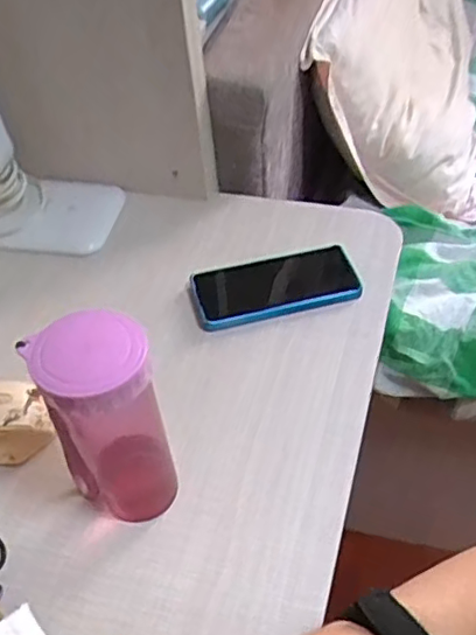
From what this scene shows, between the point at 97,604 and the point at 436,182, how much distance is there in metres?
0.893

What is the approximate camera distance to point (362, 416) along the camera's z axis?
22.29 inches

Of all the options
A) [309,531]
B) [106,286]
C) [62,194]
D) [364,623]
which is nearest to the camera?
[364,623]

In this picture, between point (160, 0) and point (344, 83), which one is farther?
point (344, 83)

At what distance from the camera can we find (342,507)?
488mm

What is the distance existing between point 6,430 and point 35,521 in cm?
8.1

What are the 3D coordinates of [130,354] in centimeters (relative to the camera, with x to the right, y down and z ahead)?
(-6.6, 2.5, 41.0)

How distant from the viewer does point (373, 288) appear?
667 mm

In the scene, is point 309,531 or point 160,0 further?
point 160,0

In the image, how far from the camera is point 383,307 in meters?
0.658

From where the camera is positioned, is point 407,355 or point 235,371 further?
point 407,355

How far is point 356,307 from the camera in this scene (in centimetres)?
65.3

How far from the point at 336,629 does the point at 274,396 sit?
319mm

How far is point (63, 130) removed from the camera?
0.803 m

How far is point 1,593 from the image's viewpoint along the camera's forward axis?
454 millimetres

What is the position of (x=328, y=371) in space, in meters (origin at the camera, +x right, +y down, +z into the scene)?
(0.086, 0.054, 0.612)

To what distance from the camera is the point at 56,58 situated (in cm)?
75.2

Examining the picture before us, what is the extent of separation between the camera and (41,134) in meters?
0.818

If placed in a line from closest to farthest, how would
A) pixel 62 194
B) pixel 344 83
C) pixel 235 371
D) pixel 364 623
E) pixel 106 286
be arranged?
pixel 364 623 < pixel 235 371 < pixel 106 286 < pixel 62 194 < pixel 344 83

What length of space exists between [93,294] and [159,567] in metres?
0.314

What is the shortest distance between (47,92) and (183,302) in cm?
28.9

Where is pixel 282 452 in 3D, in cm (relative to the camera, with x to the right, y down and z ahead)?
(3.8, 11.6, 53.9)

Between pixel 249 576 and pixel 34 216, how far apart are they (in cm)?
49.7
